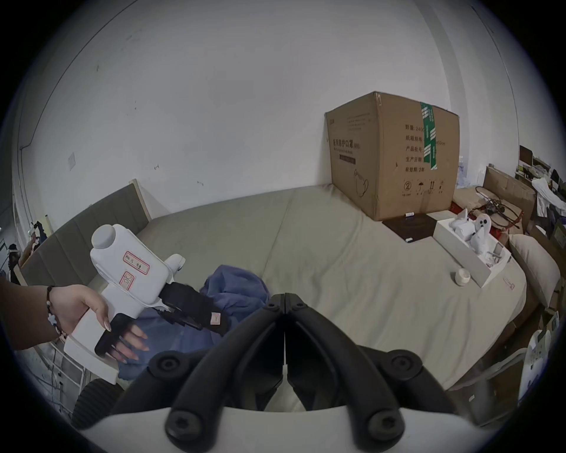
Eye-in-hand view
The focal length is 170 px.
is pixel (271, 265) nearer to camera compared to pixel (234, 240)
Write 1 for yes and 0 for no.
1
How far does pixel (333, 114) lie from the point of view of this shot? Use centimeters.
about 79.8 centimetres
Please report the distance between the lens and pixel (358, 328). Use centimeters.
about 26.7 centimetres
